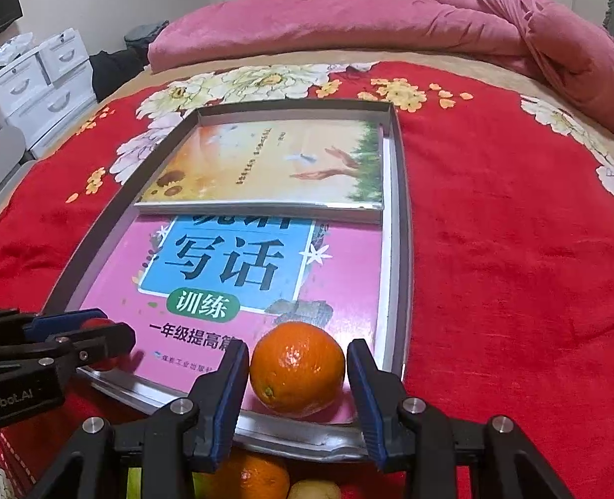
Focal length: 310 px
Determine whether the spot at x=259, y=266 or the spot at x=293, y=427 is closer to the camera. -> the spot at x=293, y=427
Tell me how far into the scene the spot at x=190, y=167 sits, measured from the camera. Give it in millimetres. A rough figure will do. -> ~265 millimetres
how far is the spot at x=259, y=266 from the spot at x=190, y=167 in real life
Give it in millimetres. A rough figure will do. -> ~140 millimetres
Check which of the spot at x=345, y=114 and the spot at x=162, y=341 is farther from the camera. -> the spot at x=345, y=114
Please report the distance between the lens and the spot at x=273, y=211. Give it in millimetres. A rough figure will do. -> ~217 millimetres
What's the z-distance of the spot at x=374, y=18 from the camera? Give it in millimetres. A rough figure will do. -> ~488 millimetres
how far away is the spot at x=293, y=427 from the spot at x=374, y=18
Give it in millimetres. A rough figure will do. -> ~688 millimetres
